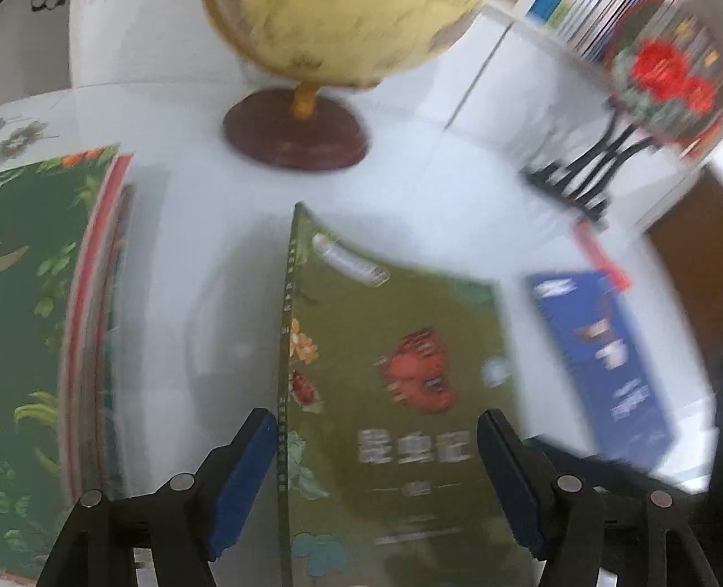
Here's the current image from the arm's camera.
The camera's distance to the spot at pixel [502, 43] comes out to 0.30 m.
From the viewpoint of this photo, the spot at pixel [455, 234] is 0.28 m away.
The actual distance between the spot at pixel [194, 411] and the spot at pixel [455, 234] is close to 0.24 m.
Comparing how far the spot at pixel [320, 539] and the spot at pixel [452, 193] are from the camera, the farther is the spot at pixel [452, 193].
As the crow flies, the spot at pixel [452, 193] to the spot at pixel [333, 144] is 0.12 m.
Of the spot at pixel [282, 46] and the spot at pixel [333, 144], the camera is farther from the spot at pixel [333, 144].
